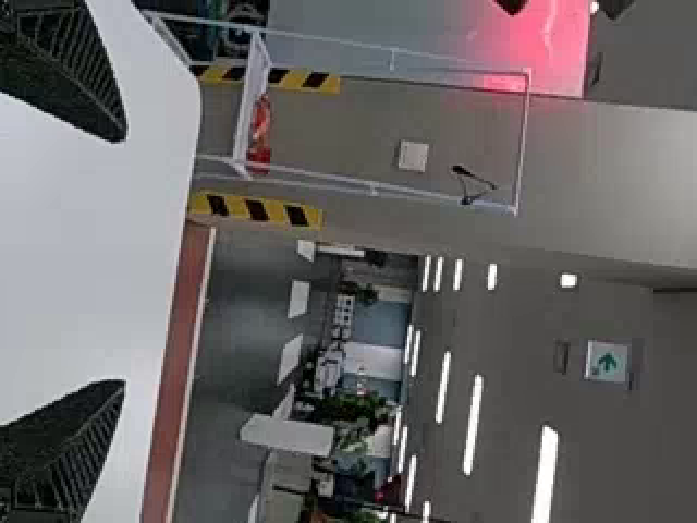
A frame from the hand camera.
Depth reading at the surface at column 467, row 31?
2.14 m
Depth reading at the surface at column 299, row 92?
2.15 m
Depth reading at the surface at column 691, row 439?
2.39 m
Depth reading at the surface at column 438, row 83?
2.15 m
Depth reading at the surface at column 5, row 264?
0.30 m
